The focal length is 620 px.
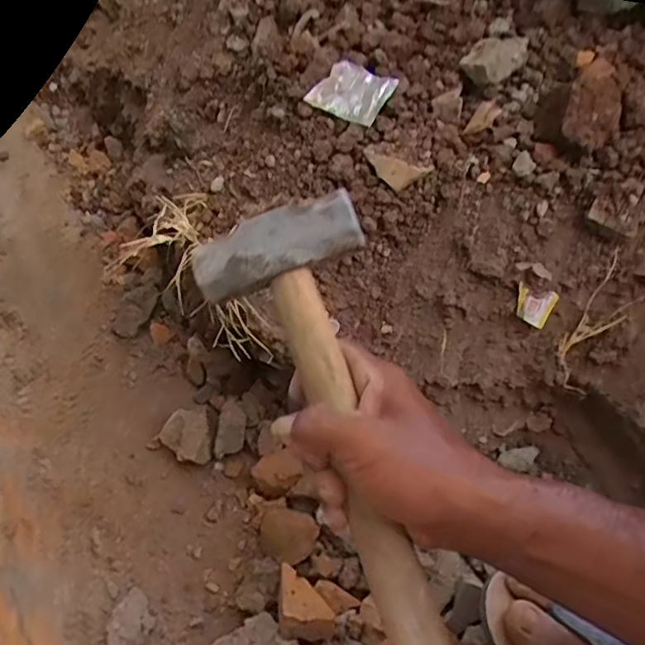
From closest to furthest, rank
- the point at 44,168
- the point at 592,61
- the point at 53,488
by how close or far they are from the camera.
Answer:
the point at 592,61 → the point at 53,488 → the point at 44,168

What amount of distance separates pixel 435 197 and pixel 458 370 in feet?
0.522

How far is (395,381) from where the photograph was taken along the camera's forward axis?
351 millimetres

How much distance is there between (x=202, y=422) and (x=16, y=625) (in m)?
0.259

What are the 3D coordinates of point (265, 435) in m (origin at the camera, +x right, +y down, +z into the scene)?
(-0.065, 0.128, 0.699)

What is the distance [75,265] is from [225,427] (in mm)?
386

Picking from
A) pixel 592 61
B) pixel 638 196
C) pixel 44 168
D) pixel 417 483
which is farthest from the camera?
pixel 44 168

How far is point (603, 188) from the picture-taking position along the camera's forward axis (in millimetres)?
520

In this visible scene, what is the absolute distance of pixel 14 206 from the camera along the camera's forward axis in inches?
38.66

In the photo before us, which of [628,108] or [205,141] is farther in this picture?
[205,141]

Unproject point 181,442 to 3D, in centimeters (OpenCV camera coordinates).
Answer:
(-16.1, 13.7, 70.1)

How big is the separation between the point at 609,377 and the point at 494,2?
1.382 feet

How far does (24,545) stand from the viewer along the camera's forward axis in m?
0.649

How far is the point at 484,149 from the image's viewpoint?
56.1 centimetres

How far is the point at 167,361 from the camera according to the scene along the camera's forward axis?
80.0 cm

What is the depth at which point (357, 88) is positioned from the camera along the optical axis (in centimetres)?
60.8

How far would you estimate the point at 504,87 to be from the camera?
0.590 metres

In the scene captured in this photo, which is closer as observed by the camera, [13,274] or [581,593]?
[581,593]

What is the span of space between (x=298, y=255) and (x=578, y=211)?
0.296m

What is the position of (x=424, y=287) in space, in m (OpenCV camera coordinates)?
(0.095, -0.033, 0.572)

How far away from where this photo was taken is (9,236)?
945 mm

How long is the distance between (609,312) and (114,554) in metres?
0.551

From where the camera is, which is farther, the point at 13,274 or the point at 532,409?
the point at 13,274
